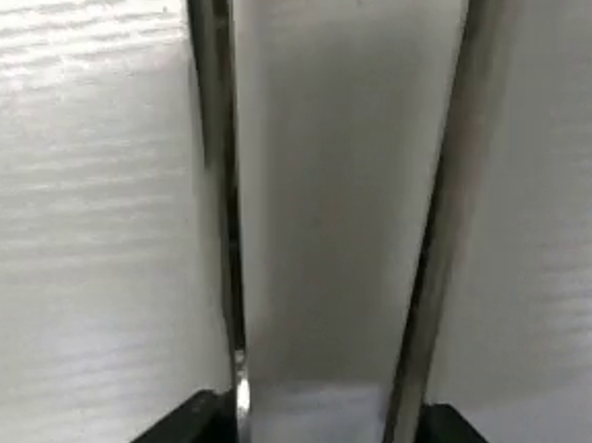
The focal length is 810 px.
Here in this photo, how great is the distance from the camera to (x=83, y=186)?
0.140 m

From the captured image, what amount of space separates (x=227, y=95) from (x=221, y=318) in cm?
4.0

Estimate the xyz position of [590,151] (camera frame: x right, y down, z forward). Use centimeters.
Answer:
(4.8, -1.1, 13.2)

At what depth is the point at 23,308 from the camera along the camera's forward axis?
14.8cm

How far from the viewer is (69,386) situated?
153 millimetres

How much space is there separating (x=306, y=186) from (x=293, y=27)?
0.025 metres

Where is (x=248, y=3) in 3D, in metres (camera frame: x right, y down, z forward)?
(-0.007, -0.033, 0.129)

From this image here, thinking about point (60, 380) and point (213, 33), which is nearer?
point (213, 33)

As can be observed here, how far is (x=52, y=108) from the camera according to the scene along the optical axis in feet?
0.446

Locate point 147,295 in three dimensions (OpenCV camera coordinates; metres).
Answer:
(-0.026, 0.013, 0.146)

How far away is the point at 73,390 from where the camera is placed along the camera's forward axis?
154 mm

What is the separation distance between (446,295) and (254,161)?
0.041 meters

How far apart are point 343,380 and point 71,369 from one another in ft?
0.167

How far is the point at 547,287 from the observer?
0.141 metres

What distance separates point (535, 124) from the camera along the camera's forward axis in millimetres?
132

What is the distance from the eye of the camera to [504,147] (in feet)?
0.437

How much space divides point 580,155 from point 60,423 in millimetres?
108

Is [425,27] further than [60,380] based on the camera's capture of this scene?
No

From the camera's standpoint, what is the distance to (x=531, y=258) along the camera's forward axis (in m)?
0.139

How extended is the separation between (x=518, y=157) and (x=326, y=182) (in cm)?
3.2

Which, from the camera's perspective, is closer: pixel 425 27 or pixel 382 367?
pixel 425 27
